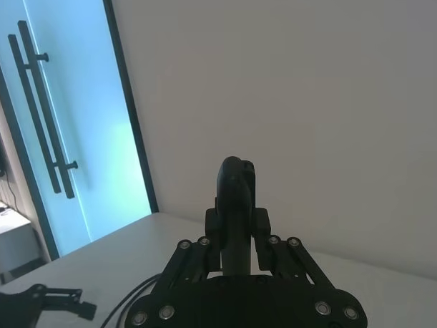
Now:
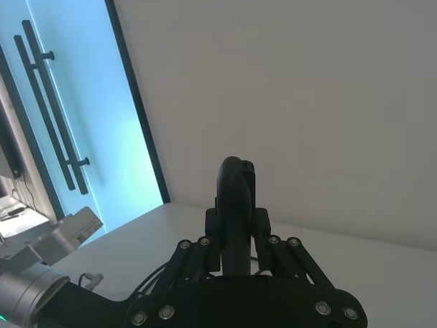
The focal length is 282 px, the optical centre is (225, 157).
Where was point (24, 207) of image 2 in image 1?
[5, 207]
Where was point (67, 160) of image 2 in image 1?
[54, 162]
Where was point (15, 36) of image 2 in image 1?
[9, 36]
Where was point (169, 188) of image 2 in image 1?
[157, 197]
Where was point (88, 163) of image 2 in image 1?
[76, 167]
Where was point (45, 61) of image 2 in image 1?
[39, 62]
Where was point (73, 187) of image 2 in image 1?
[59, 191]
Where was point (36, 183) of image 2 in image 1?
[20, 184]
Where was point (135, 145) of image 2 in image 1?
[126, 150]
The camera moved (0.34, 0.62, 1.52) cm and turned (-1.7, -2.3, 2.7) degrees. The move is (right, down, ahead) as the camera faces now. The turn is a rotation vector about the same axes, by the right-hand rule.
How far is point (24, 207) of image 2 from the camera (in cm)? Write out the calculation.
Same point in image 1: (5, 207)
Lens distortion: small
Without the rotation = (5, 207) rotated by (1.7, 2.3, -2.7) degrees = (26, 207)
Disparity in x = 26 - 24 = 2 px, too small to triangulate
Estimated depth ≈ 219.2 cm
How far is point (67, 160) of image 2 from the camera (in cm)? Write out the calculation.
Same point in image 1: (54, 162)
Lens distortion: small
Without the rotation = (54, 162) rotated by (1.7, 2.3, -2.7) degrees = (69, 161)
Disparity in x = 69 - 67 = 2 px, too small to triangulate
Estimated depth ≈ 147.8 cm
